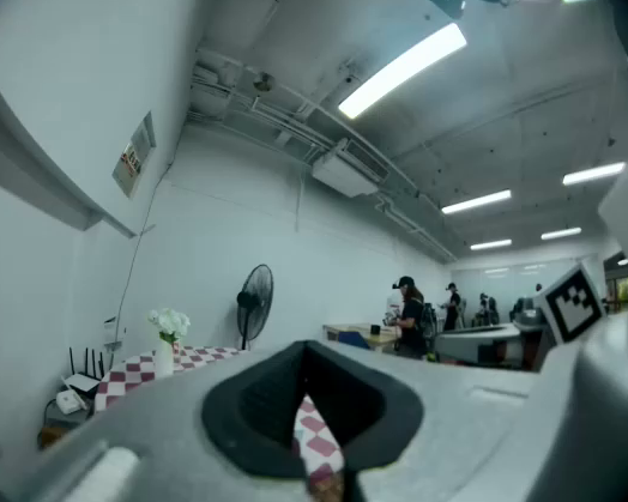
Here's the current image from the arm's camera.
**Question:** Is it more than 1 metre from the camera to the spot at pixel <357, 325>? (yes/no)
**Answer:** yes

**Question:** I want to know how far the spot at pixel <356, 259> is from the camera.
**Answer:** approximately 3.05 metres

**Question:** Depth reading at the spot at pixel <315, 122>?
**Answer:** approximately 2.15 metres

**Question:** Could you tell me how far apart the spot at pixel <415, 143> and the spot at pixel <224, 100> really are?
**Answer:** approximately 2.52 metres

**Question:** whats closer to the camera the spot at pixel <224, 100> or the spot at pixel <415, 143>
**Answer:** the spot at pixel <224, 100>

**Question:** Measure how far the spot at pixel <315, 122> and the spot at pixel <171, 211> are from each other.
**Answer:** approximately 2.09 metres

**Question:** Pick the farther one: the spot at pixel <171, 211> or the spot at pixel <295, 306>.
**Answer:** the spot at pixel <295, 306>

